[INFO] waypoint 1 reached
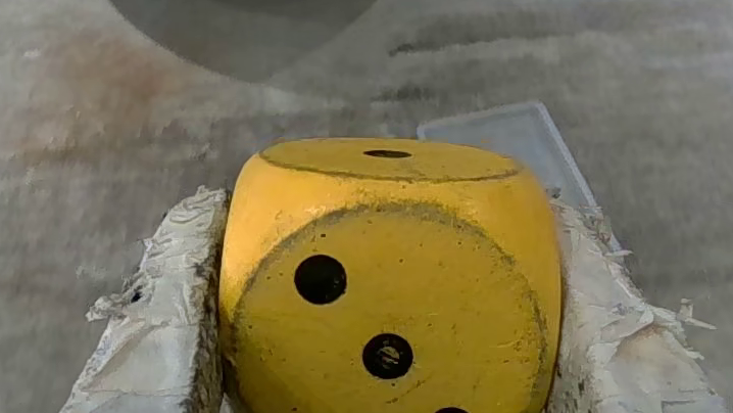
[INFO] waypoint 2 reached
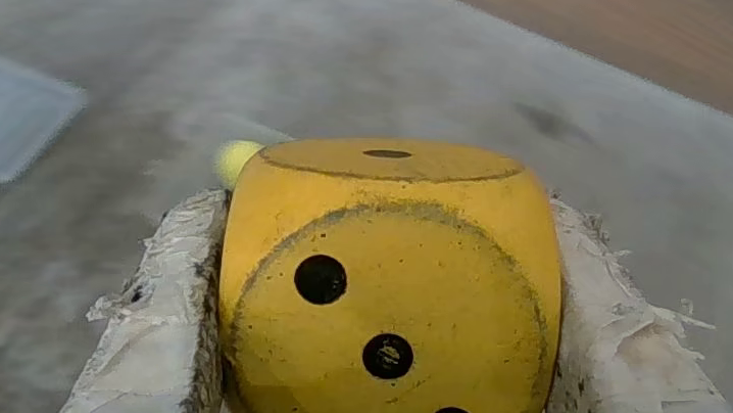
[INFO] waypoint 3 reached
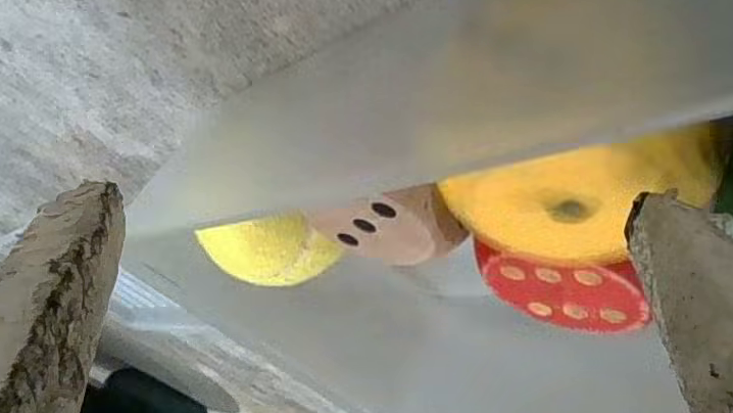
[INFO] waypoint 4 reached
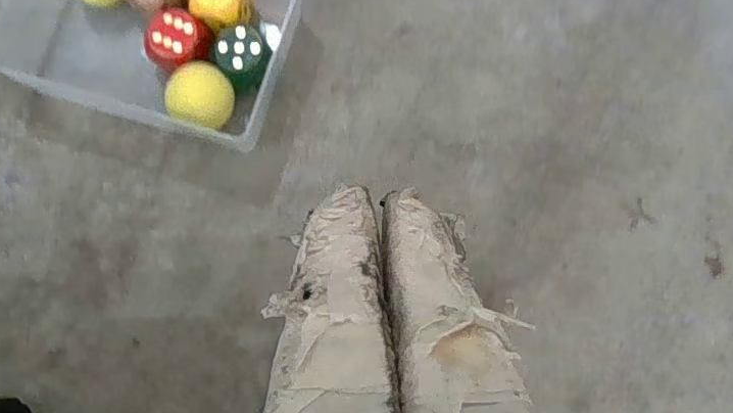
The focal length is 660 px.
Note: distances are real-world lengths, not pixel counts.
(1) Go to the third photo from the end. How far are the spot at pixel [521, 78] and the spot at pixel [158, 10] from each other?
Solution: 56.3 centimetres
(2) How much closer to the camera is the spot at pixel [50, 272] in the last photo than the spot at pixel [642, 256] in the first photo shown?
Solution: 18.4 centimetres
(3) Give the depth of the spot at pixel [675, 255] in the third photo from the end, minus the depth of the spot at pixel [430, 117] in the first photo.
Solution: -12.4 centimetres
